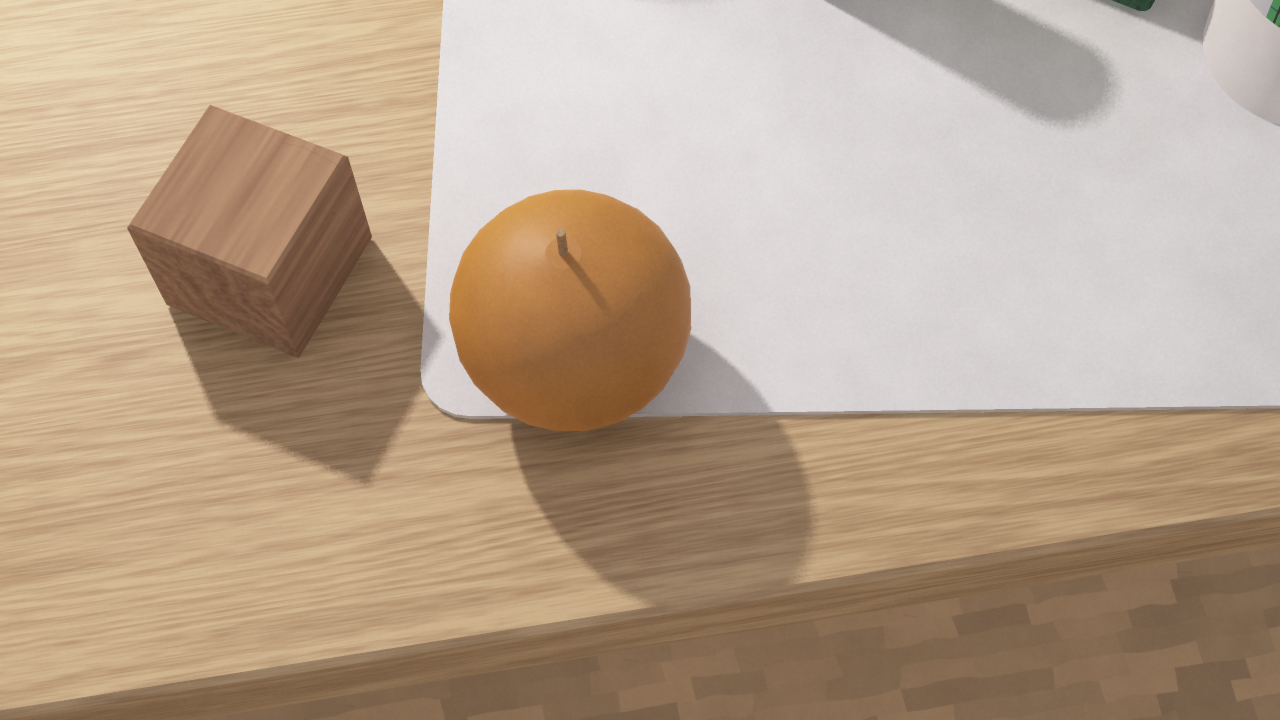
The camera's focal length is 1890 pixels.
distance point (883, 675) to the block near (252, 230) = 72.0 cm
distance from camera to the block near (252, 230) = 51.7 cm
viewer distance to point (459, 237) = 56.4 cm
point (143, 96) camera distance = 59.5 cm
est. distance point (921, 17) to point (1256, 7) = 10.3 cm
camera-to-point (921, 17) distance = 59.7 cm
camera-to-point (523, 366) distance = 48.9 cm
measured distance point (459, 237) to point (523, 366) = 8.8 cm
